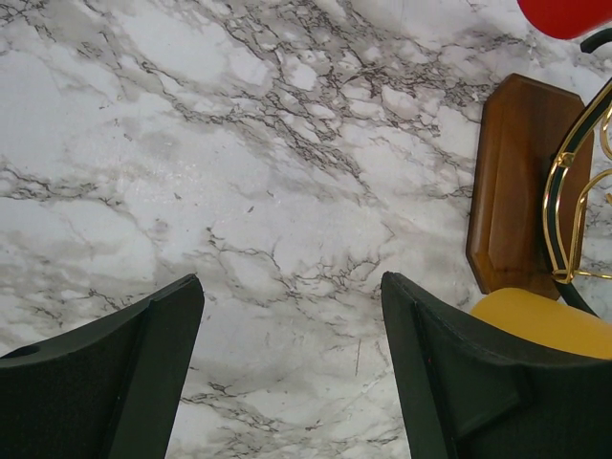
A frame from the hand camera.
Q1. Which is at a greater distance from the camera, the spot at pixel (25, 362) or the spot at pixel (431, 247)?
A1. spot at pixel (431, 247)

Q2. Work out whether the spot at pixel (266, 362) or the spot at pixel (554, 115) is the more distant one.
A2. spot at pixel (554, 115)

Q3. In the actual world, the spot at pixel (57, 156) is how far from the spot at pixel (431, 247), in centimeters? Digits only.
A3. 30.5

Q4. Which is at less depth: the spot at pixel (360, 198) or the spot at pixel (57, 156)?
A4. spot at pixel (57, 156)

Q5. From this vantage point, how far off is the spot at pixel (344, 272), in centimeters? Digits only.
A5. 31.8

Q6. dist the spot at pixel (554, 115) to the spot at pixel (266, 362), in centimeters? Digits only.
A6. 35.9

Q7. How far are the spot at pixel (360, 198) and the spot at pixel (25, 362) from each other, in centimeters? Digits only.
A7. 27.8

